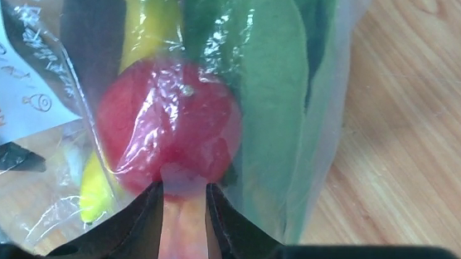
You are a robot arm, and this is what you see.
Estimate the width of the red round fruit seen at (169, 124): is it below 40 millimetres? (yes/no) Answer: No.
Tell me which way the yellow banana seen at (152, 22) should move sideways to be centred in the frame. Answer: Right.
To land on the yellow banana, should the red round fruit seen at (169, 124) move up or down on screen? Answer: Up.
